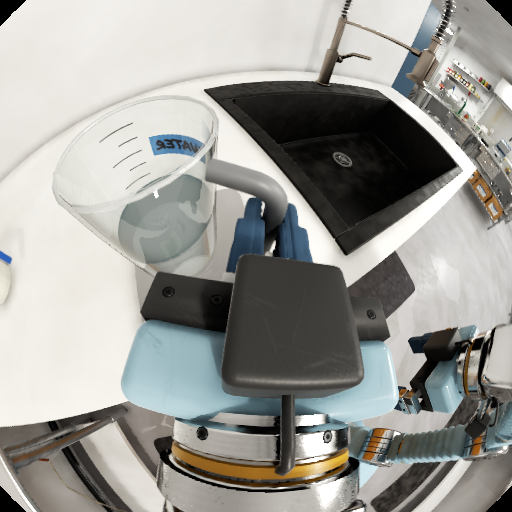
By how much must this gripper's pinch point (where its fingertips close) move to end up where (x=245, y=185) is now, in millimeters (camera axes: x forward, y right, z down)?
(-52, -15, -6)

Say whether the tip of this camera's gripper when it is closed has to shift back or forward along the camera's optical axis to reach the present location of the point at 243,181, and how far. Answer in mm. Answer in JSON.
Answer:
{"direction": "back", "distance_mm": 54}

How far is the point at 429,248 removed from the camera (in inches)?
58.75

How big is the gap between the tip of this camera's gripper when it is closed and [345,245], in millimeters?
191

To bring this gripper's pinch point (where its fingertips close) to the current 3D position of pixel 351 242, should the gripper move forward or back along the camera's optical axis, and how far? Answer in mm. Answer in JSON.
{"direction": "forward", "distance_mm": 146}

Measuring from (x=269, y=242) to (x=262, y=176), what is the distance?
58 millimetres

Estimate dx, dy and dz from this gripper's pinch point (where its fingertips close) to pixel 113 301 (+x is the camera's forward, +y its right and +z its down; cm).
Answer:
(8.1, -20.8, 9.4)

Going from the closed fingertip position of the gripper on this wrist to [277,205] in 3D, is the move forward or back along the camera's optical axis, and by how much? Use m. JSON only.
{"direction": "back", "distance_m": 0.044}

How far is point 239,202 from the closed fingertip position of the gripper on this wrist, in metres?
0.15

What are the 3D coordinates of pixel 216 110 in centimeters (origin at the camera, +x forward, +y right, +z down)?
(42.8, -10.0, -36.8)

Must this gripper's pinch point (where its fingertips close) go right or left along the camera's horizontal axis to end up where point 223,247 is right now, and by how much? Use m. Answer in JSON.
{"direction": "left", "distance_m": 0.052}

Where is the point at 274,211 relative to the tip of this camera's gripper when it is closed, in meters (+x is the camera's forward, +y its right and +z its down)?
(-0.040, 0.000, 0.006)

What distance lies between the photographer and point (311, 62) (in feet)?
2.03

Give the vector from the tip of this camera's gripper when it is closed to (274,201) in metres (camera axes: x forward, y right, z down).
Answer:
(-0.047, 0.000, 0.002)

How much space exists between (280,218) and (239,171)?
0.04m

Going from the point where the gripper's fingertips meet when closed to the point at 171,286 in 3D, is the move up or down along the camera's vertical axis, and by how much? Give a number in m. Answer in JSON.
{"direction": "down", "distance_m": 0.042}

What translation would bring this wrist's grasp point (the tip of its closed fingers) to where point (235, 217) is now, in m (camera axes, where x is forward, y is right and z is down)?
(0.129, -0.038, -0.023)

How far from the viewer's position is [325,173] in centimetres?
68.0

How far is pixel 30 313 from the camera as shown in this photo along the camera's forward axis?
0.20m
